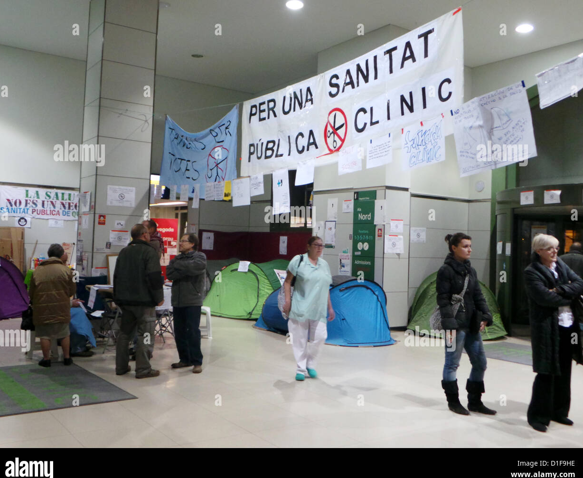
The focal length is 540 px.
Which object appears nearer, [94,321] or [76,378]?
[76,378]

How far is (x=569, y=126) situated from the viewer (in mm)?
10173

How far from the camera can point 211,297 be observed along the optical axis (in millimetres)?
10717

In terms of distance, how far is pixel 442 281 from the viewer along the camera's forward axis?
4621mm

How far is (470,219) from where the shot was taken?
34.3 feet

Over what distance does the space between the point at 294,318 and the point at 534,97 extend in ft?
22.1

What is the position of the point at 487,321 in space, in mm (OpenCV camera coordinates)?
(1669, 700, 4627)

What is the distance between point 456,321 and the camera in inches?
178

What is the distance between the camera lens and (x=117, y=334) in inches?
240

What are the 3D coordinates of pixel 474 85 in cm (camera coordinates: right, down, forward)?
(356, -299, 1059)

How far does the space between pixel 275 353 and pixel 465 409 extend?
10.2 ft

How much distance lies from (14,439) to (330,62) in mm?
8291

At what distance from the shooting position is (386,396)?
5.26 m

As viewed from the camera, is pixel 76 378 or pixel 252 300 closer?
pixel 76 378

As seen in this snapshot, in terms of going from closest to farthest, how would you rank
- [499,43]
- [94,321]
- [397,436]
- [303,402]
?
[397,436]
[303,402]
[94,321]
[499,43]

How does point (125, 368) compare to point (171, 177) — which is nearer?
point (125, 368)

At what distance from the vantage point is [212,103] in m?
12.9

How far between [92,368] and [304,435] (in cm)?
306

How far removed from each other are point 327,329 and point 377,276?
1351 millimetres

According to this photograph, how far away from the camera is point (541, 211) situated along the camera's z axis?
8799 mm

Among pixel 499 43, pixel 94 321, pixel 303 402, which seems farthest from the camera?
pixel 499 43

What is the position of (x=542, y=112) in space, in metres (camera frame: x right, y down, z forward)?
(4.86, -2.45, 10.55)
